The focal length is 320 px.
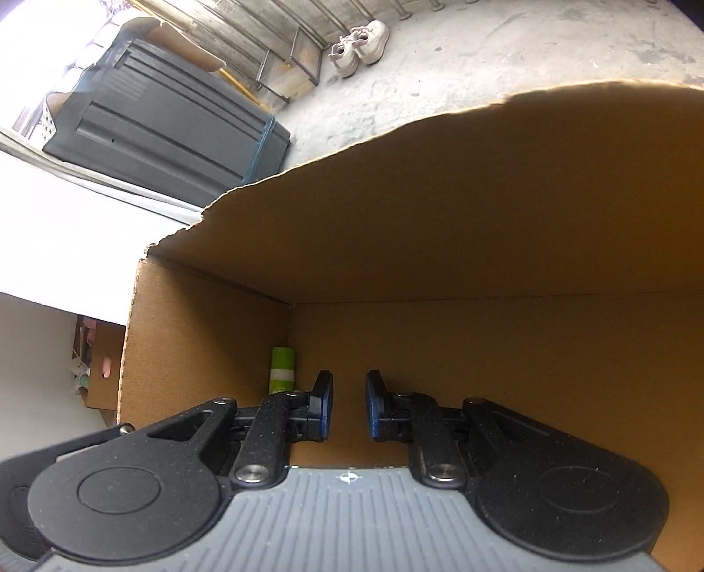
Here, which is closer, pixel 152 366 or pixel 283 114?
pixel 152 366

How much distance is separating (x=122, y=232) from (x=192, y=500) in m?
0.843

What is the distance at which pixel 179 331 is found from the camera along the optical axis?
6.35 inches

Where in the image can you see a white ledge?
(67, 220)

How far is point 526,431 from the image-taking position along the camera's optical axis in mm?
66

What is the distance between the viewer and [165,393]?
0.503 ft

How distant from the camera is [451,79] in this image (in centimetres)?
77.2

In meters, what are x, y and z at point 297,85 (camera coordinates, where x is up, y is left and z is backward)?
(0.912, 0.221, -1.187)

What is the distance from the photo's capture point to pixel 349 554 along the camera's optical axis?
0.037 metres

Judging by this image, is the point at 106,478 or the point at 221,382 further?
the point at 221,382

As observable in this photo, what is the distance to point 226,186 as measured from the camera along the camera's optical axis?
94.3 cm

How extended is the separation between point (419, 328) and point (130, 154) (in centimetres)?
91.6

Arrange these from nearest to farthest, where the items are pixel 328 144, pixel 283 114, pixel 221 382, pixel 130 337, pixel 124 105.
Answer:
pixel 130 337
pixel 221 382
pixel 124 105
pixel 328 144
pixel 283 114

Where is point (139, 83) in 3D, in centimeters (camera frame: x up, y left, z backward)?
(59.9, 59.0, -63.0)

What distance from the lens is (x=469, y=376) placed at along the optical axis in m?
0.137

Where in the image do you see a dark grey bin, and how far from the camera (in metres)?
[168, 128], 0.746 metres

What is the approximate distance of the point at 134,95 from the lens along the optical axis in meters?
0.632

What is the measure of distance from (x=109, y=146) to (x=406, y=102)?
0.867 meters

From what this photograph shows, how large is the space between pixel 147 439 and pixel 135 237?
82.7cm
